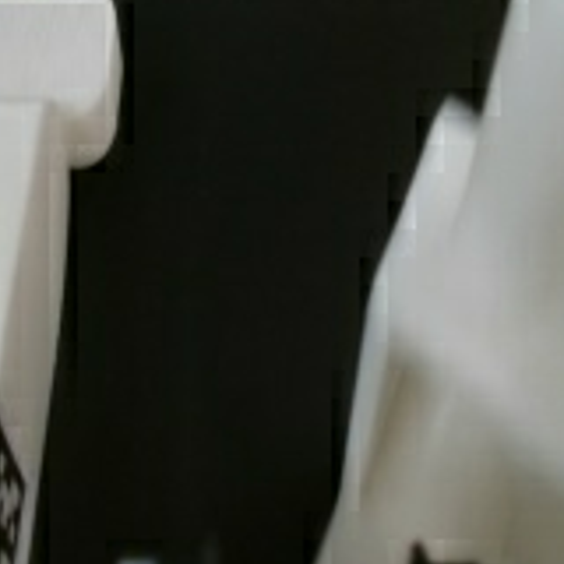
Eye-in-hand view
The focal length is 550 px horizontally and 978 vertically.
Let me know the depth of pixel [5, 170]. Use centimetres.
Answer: 14.1 centimetres or so.
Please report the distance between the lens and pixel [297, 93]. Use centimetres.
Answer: About 20.1 centimetres from the camera.
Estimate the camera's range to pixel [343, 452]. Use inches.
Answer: The depth is 6.0 inches.
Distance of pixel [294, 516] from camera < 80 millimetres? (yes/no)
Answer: No
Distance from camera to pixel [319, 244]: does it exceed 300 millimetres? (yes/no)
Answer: No
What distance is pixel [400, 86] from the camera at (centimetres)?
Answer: The depth is 20.5 centimetres.
